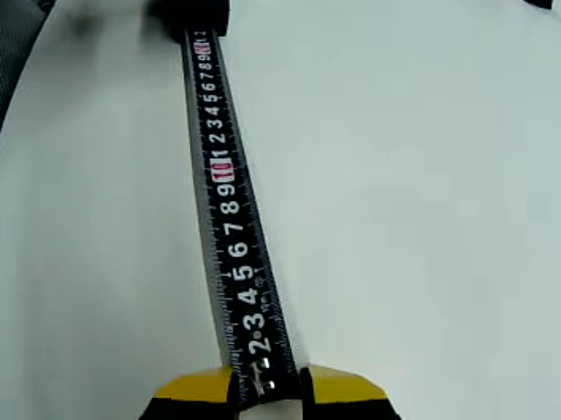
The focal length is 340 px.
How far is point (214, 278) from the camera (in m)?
0.143
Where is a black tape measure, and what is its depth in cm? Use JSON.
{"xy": [238, 268], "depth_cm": 13.5}
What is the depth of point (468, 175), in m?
0.166
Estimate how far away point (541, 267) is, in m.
0.141
